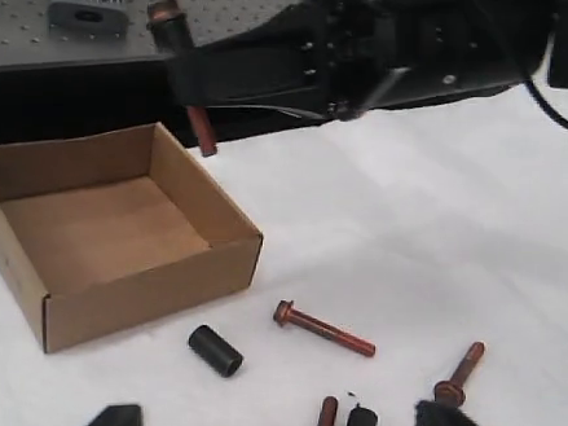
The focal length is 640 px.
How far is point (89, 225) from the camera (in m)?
0.471
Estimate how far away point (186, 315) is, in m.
0.430
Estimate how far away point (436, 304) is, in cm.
49.4
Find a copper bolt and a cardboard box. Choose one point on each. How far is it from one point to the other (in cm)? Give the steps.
Copper bolt: pixel (286, 315), depth ≈ 43.4 cm
Cardboard box: pixel (110, 232), depth ≈ 47.1 cm
Difference across the image ≈ 14.2 cm
Depth difference = 47.1 − 43.4 = 3.7 cm
Total distance = √(difference across the image² + depth difference²) = √(14.2² + 3.7²) = 14.7 cm
